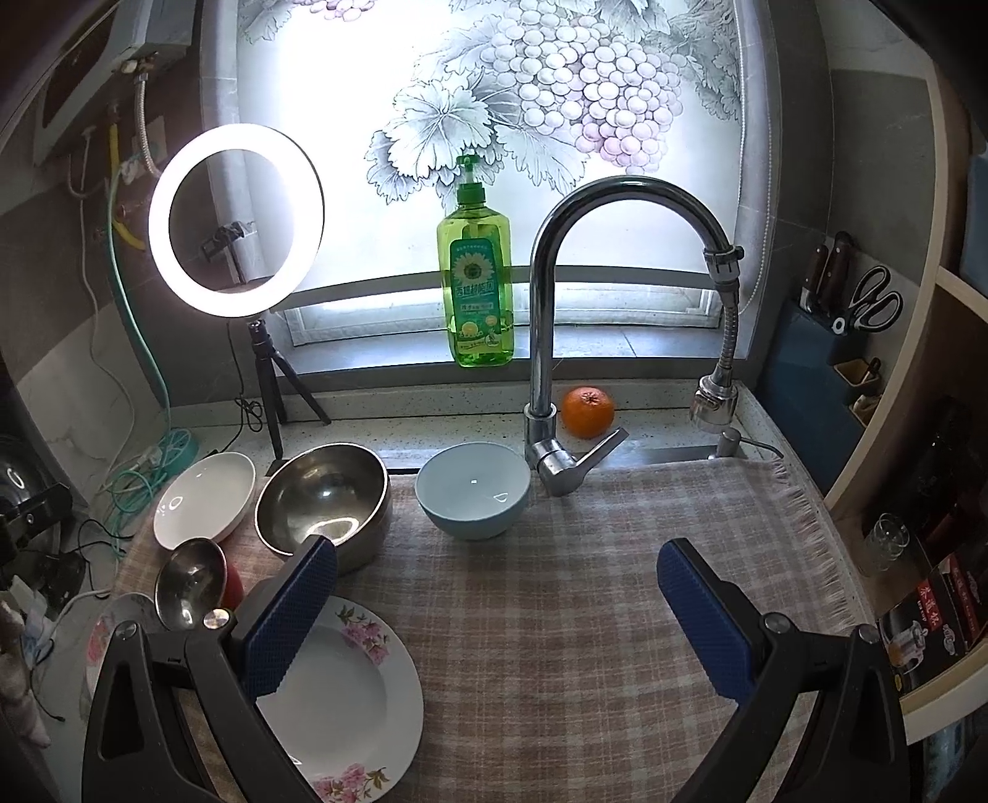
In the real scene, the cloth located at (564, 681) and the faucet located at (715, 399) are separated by 30.0 cm, point to point.
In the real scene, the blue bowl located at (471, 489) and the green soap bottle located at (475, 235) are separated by 29.1 cm, point to point.
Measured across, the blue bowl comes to 10.8 cm.
